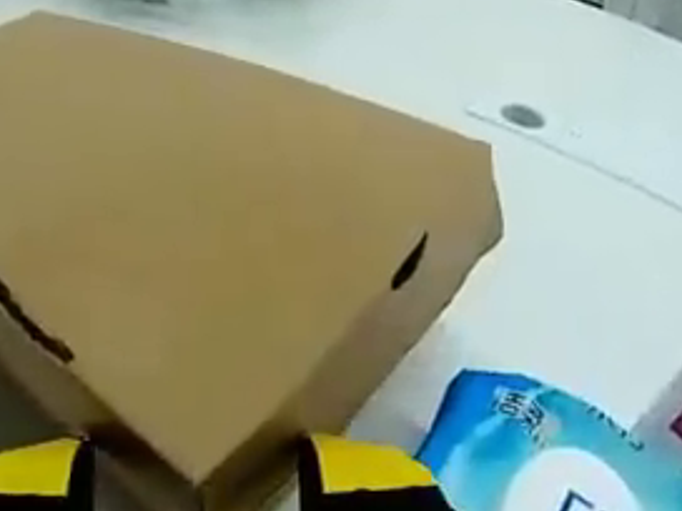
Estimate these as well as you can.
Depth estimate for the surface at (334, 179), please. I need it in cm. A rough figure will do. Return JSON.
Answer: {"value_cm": 15}
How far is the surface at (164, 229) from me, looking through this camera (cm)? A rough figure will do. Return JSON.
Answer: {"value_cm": 13}
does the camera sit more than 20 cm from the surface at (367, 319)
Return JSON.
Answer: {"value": false}
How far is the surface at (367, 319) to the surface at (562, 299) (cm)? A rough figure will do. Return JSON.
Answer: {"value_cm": 18}
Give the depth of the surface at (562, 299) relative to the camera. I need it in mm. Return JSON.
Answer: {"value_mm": 265}
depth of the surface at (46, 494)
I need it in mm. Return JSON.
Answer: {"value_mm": 77}
